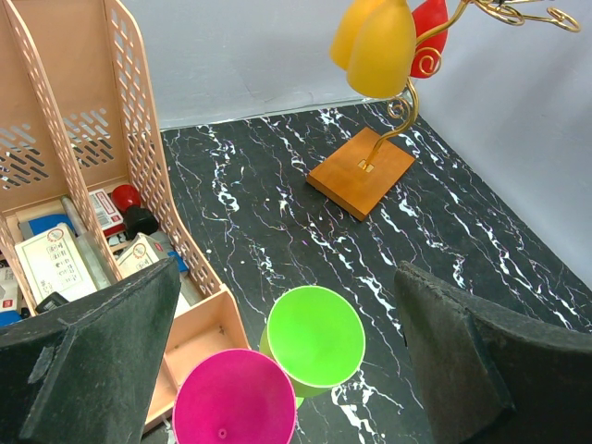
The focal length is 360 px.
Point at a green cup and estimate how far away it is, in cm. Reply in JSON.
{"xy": [313, 337], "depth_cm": 34.1}
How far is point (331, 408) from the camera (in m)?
0.417
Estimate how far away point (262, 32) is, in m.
0.614
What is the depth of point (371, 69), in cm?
44.4
